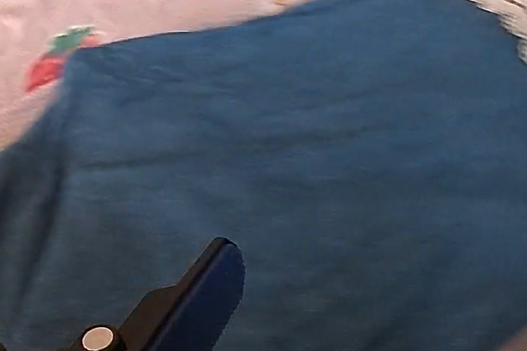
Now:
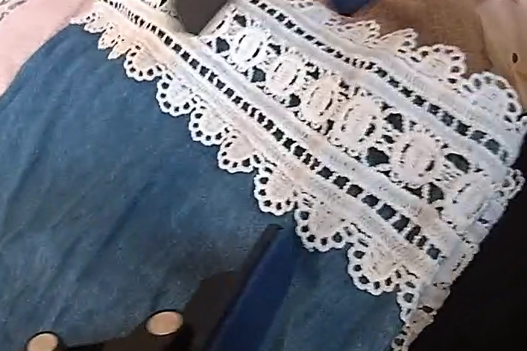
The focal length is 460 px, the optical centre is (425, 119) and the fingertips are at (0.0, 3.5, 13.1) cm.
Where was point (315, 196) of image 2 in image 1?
out of view
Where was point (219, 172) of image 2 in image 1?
out of view
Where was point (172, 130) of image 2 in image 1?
out of view
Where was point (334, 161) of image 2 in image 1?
out of view
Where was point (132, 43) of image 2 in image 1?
[504, 10]
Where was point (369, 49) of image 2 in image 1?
out of view
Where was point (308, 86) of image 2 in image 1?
out of view
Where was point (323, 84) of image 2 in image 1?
out of view
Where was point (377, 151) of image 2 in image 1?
out of view
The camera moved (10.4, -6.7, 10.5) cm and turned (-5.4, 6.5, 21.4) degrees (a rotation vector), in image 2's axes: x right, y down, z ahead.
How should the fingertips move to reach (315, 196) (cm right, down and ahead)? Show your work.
Match in image 1: out of view, so can't triangulate
Depth by eye ≈ 12.7 cm
Right of the camera = (x - centre x) × depth / focal length = (315 - 425) × 12.7 / 460 = -3.0 cm
Down from the camera = (y - centre y) × depth / focal length = (196 - 119) × 12.7 / 460 = 2.1 cm
Offset = (right, down, depth) - fingertips = (-3.0, 2.1, 12.7) - (0.0, 3.5, 13.1) = (-3.0, -1.4, -0.4) cm
Would the fingertips close on that exact spot? maybe
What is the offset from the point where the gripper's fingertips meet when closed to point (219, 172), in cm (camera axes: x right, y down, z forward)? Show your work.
Match in image 1: out of view, so can't triangulate
Depth by eye ≈ 13.3 cm
Right of the camera ≈ -6.4 cm
Down from the camera ≈ 1.7 cm
Offset = (right, down, depth) - fingertips = (-6.4, 1.7, 13.3) - (0.0, 3.5, 13.1) = (-6.4, -1.8, 0.2) cm
Would the fingertips close on that exact spot? no
